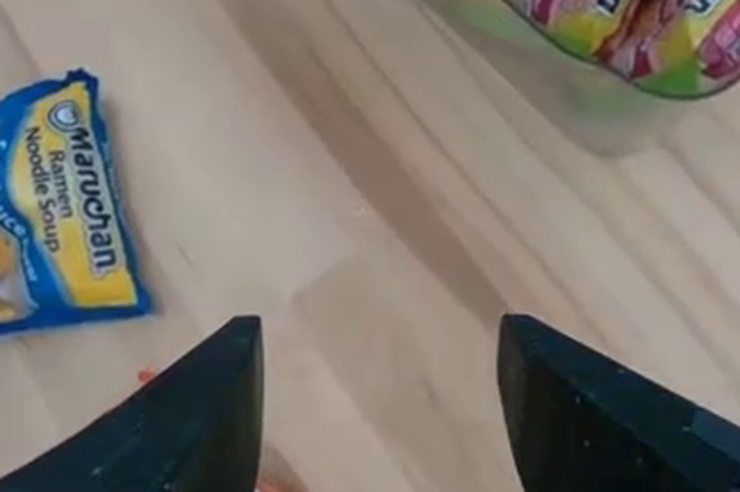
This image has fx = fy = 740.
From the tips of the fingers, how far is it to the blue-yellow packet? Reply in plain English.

The blue-yellow packet is 0.316m away.

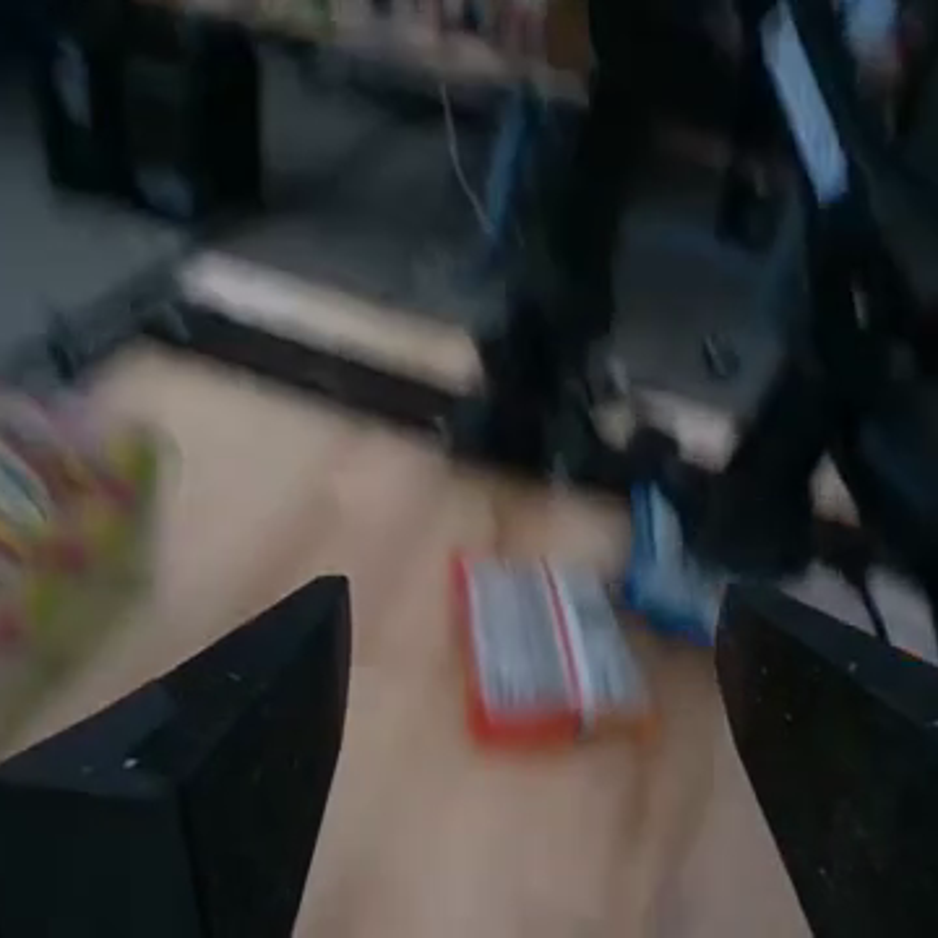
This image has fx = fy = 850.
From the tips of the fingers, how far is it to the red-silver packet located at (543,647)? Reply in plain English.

The red-silver packet located at (543,647) is 0.442m away.

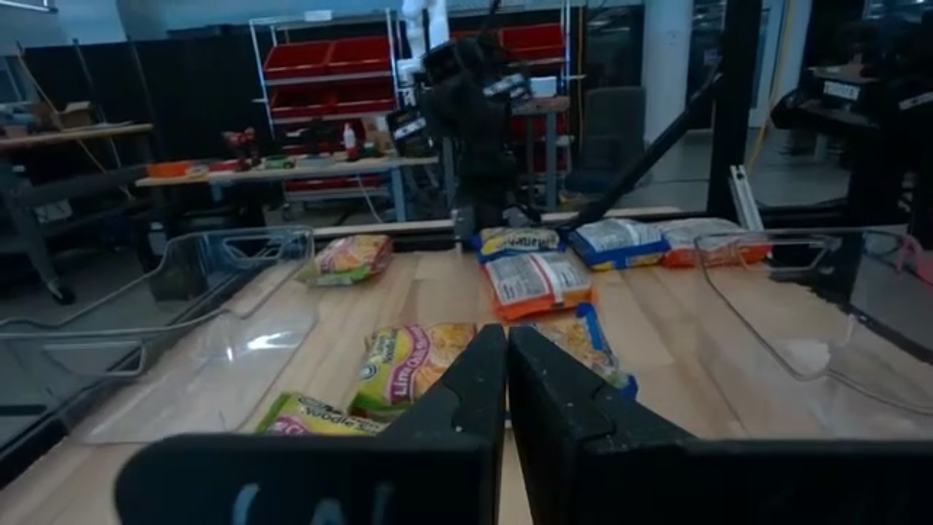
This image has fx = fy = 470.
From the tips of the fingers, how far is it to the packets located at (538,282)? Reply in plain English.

The packets located at (538,282) is 0.433m away.

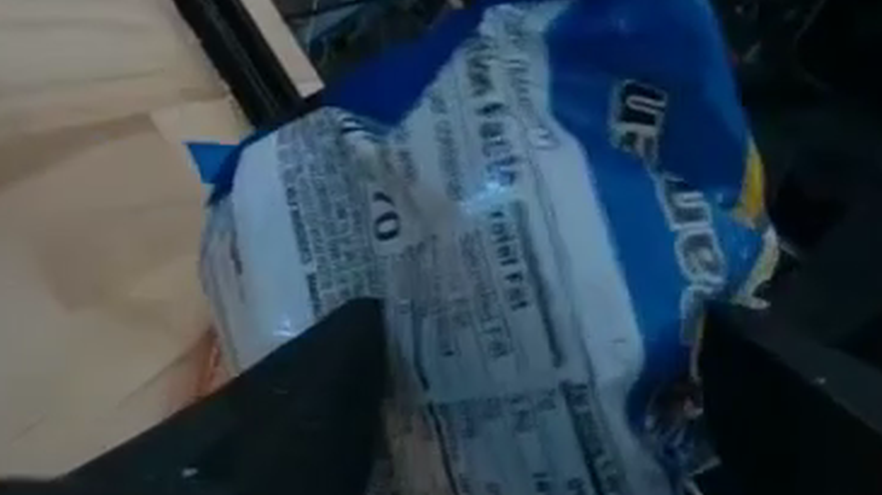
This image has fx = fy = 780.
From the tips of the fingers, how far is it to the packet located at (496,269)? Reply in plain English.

The packet located at (496,269) is 0.017m away.

